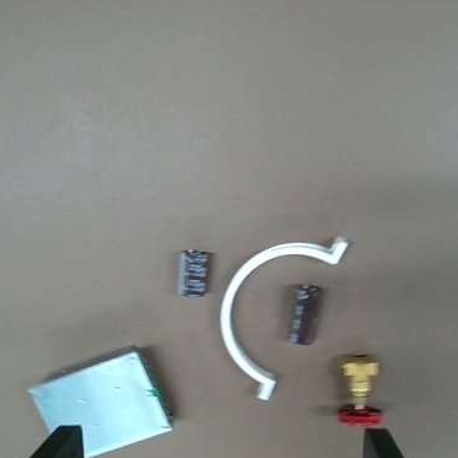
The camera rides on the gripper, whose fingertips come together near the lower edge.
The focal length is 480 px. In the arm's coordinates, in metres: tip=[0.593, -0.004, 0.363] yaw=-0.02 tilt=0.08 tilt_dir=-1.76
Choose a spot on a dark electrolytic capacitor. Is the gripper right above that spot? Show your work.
Dark electrolytic capacitor: pixel (305, 317)
Spot straight below the gripper: (248, 273)
Gap right in the image ≈ 0.060 m
Gap up in the image ≈ -0.045 m
Image right, in the arm's axes = (cos(yaw), sin(yaw)) = (cos(-0.02), sin(-0.02)) = (1.000, -0.020)
Image up, in the arm's axes = (-sin(yaw), cos(yaw)) = (0.020, 1.000)
Move = gap right × image right + gap up × image up = 0.060 × (1.000, -0.020) + (-0.045) × (0.020, 1.000) = (0.059, -0.046) m
Target = tip + move = (0.593, -0.004) + (0.059, -0.046) = (0.652, -0.050) m
Length of the move = √(0.059² + (-0.046)²) = 0.075 m
Lined up (within 0.02 m)? 0.075 ≥ 0.02, so no
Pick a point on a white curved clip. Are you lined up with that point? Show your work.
White curved clip: pixel (305, 249)
Spot straight below the gripper: (248, 273)
Gap right in the image ≈ 0.060 m
Gap up in the image ≈ 0.028 m
Image right, in the arm's axes = (cos(yaw), sin(yaw)) = (cos(-0.02), sin(-0.02)) = (1.000, -0.020)
Image up, in the arm's axes = (-sin(yaw), cos(yaw)) = (0.020, 1.000)
Move = gap right × image right + gap up × image up = 0.060 × (1.000, -0.020) + 0.028 × (0.020, 1.000) = (0.061, 0.027) m
Target = tip + move = (0.593, -0.004) + (0.061, 0.027) = (0.654, 0.023) m
Length of the move = √(0.061² + 0.027²) = 0.067 m
Lined up (within 0.02 m)? 0.067 ≥ 0.02, so no
